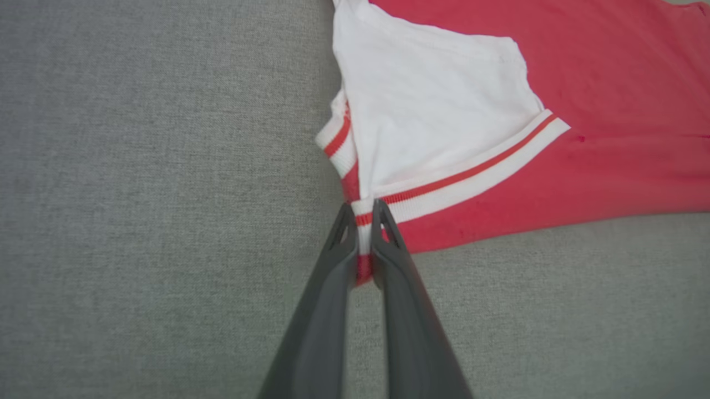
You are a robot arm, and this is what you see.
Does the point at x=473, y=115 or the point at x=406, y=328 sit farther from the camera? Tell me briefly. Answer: My answer is the point at x=473, y=115.
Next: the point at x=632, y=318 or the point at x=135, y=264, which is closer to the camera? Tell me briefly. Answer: Closer: the point at x=135, y=264
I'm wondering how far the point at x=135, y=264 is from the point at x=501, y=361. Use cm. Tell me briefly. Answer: It comes to 18.9cm.
